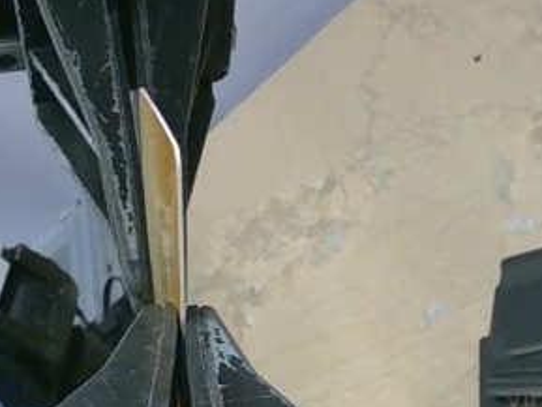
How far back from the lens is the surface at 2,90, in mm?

approx. 746 mm

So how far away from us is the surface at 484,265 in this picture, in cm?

approx. 46.5 cm

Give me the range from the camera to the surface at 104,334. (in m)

approx. 0.637 m

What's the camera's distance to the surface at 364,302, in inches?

approx. 20.0 in

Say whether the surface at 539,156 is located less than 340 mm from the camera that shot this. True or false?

false

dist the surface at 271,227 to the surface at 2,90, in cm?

approx. 31.0 cm

